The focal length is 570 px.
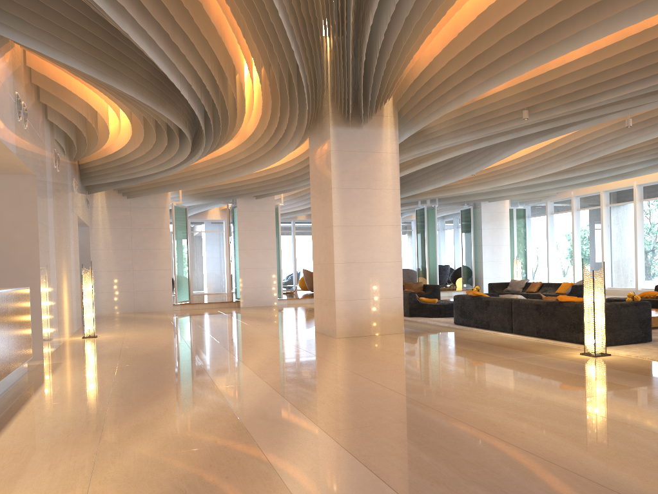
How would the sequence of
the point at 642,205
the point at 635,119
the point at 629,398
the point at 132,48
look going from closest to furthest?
the point at 629,398, the point at 132,48, the point at 635,119, the point at 642,205

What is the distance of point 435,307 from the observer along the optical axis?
12.4 meters

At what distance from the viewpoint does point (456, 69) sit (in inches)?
305

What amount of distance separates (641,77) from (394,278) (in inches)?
185

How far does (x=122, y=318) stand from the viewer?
15606 millimetres

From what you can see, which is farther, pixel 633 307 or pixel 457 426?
pixel 633 307

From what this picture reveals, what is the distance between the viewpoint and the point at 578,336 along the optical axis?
7.70 metres

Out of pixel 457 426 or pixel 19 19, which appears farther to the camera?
pixel 19 19

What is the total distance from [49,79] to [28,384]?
459 centimetres

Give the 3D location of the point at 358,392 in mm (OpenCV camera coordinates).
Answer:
(276, 1356, 5259)

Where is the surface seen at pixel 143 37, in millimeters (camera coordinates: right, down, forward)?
(-1932, -2182, 6170)

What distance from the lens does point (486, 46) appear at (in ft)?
22.9

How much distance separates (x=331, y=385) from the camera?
18.5 feet

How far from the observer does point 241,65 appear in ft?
28.3

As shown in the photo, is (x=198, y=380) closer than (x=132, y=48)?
Yes

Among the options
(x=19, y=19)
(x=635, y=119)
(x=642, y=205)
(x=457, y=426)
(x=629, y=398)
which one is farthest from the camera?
(x=642, y=205)

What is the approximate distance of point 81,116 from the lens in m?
10.5

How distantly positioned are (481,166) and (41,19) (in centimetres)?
1062

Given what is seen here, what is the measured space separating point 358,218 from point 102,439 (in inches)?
248

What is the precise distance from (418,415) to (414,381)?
1.33 meters

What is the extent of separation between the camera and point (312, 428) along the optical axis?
4107 mm

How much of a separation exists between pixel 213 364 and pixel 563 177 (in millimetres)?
12372

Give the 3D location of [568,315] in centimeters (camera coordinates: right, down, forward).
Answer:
(337, 95, 787)
